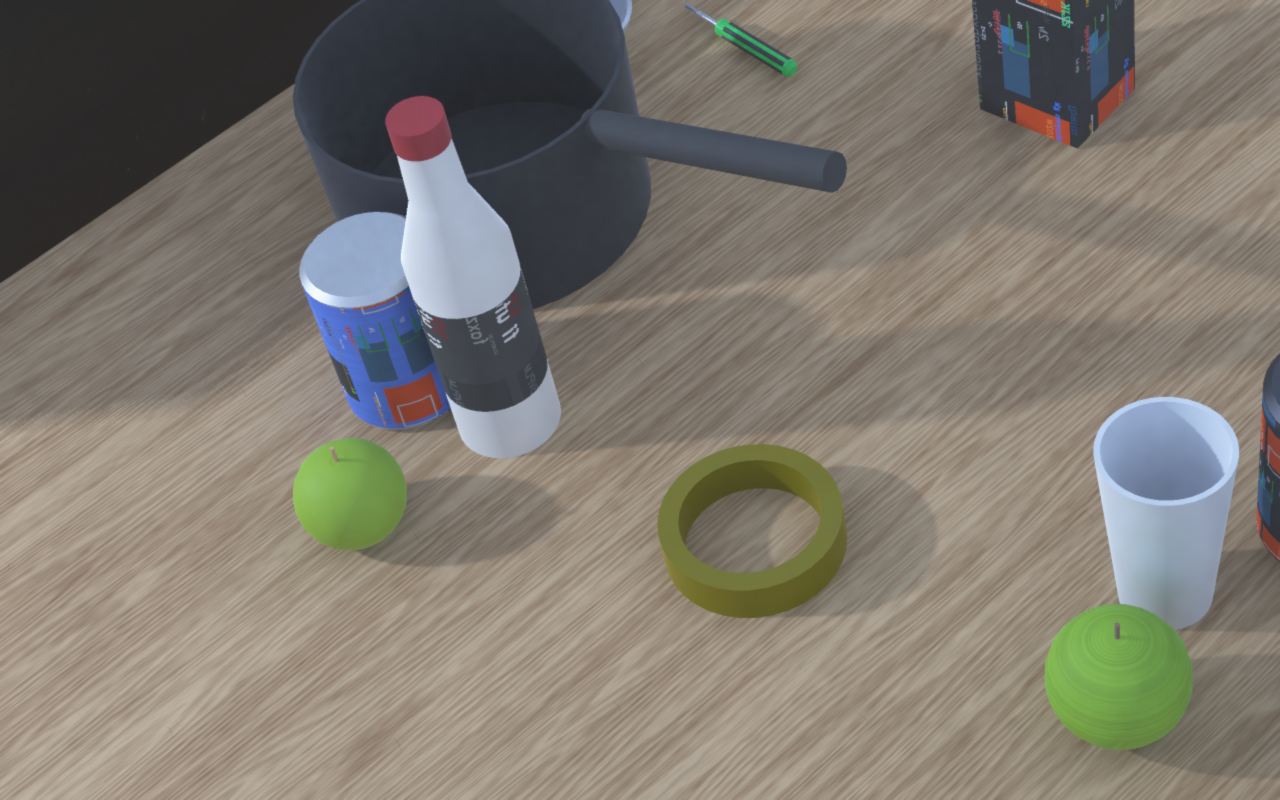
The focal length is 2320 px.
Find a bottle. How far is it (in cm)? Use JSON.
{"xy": [470, 293], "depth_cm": 121.2}
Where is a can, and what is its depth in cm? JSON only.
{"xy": [372, 322], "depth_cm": 126.6}
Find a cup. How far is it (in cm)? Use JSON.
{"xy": [1161, 533], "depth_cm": 108.9}
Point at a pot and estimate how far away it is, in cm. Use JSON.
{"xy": [509, 113], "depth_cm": 150.2}
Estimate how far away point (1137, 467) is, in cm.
113.9
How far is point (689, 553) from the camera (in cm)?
121.1
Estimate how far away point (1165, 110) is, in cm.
140.8
